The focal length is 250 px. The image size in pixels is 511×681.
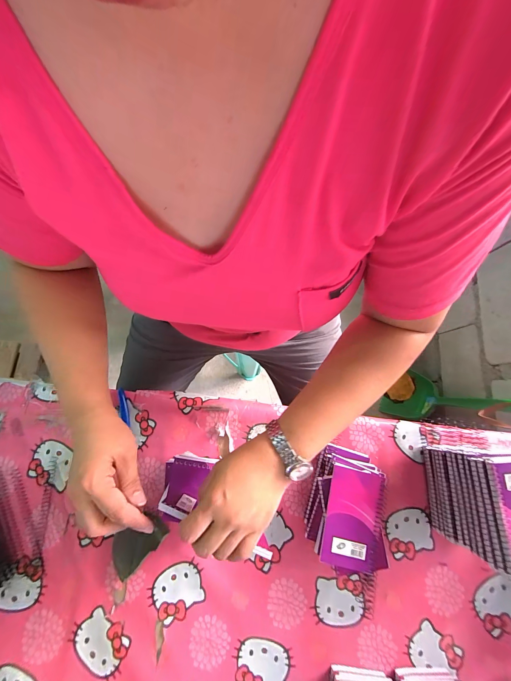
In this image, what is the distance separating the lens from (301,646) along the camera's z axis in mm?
391

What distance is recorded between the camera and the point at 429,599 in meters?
0.41

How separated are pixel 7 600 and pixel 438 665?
0.68 m

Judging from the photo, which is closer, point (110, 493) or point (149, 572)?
point (110, 493)

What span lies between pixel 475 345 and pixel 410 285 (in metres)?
0.92

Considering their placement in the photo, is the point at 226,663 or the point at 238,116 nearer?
the point at 238,116

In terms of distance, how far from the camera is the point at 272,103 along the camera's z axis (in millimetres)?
145

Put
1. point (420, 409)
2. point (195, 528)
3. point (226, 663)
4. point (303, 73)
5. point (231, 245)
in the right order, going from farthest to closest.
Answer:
point (420, 409)
point (226, 663)
point (195, 528)
point (231, 245)
point (303, 73)

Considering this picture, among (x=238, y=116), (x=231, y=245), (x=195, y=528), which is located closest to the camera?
(x=238, y=116)

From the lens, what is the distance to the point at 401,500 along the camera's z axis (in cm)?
42.9

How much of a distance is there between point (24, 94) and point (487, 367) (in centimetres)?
120.4

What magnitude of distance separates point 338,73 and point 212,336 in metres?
0.33

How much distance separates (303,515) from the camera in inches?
16.82

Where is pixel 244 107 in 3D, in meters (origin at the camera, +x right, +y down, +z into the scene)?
(-0.007, -0.137, 0.149)

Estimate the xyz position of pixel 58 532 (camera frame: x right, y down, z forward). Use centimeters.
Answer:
(-32.2, 31.4, 41.5)

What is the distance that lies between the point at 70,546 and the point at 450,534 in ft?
1.95

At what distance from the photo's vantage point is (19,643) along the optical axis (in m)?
0.38

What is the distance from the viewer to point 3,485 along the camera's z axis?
425 millimetres

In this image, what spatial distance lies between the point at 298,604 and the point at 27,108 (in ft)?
2.10

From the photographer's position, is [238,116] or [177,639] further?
[177,639]

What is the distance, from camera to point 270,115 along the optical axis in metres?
0.15

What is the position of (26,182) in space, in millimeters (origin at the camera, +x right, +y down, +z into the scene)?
(-156, -108, 173)

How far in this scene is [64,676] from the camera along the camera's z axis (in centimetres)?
37.4
